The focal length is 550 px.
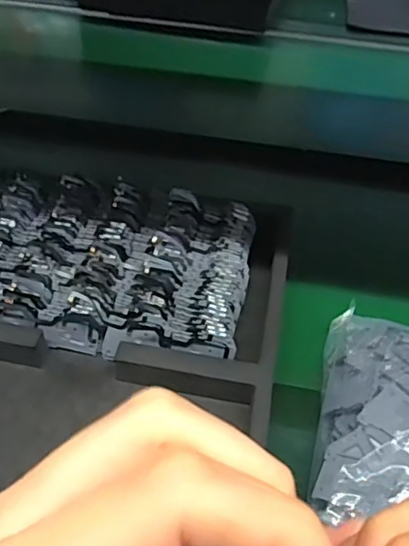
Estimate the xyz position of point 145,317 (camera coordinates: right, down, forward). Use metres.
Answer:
(-0.045, 0.037, 0.416)

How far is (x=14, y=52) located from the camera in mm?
999

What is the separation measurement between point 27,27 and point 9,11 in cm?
3.7

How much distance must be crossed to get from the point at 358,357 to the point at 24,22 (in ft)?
2.755

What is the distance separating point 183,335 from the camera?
417 mm

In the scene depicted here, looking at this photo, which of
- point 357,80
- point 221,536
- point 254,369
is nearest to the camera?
point 221,536

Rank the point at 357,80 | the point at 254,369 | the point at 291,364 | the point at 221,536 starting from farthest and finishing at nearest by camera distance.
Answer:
the point at 357,80
the point at 291,364
the point at 254,369
the point at 221,536

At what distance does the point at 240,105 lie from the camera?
3.354 ft

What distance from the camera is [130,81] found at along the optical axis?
1.016 m

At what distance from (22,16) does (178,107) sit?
0.284 metres

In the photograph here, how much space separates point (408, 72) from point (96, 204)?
2.019 ft

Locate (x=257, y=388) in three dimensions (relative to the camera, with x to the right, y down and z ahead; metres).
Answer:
(0.037, 0.084, 0.383)

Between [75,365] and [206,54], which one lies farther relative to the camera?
[206,54]

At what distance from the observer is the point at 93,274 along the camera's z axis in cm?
45.9

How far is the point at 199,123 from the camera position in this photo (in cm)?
103.9

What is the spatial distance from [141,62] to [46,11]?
172mm

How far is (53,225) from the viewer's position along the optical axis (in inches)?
19.58

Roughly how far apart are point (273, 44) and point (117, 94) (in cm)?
26.8

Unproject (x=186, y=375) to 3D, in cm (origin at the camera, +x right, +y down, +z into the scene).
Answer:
(-1.4, 7.9, 40.3)

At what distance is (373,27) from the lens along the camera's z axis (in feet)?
3.071

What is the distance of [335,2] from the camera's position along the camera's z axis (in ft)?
3.320

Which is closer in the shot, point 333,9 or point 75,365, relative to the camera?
point 75,365
